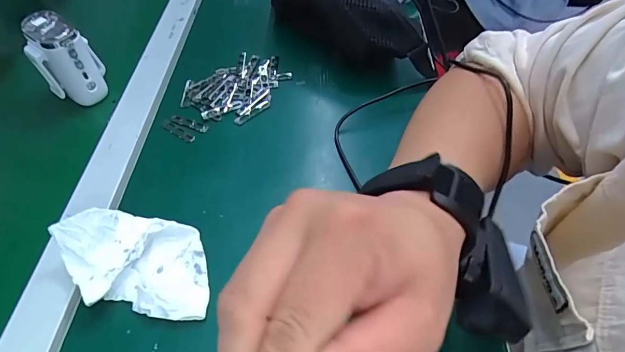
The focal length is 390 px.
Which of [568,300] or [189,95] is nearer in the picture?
[568,300]

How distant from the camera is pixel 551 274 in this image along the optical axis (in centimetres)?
21.4

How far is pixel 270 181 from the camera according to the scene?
34.6cm

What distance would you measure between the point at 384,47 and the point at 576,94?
180 mm

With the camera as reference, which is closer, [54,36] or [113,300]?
[113,300]

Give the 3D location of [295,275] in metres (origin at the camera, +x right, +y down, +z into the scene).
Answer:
(-0.006, 0.034, 0.134)

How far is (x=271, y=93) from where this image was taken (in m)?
0.41

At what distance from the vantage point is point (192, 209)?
32.4cm

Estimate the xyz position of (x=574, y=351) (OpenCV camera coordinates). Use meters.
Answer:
(0.126, 0.085, 0.204)

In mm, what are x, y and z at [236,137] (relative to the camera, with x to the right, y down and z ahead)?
(-76, -38, 373)

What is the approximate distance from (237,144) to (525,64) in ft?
0.80

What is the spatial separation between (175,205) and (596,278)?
0.28m

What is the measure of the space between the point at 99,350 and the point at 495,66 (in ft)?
1.13

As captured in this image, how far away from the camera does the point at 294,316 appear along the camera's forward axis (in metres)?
0.13

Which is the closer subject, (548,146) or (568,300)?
(568,300)

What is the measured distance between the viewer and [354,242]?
134mm

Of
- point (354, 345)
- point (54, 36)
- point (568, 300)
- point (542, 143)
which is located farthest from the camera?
point (54, 36)

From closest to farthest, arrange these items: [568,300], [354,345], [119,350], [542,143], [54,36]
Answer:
[354,345], [568,300], [119,350], [542,143], [54,36]

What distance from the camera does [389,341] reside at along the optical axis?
136mm

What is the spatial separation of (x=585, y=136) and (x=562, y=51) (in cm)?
5.8

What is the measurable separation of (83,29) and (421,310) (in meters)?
1.11

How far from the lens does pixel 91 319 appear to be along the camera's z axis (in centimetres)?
27.1

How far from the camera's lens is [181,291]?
276mm
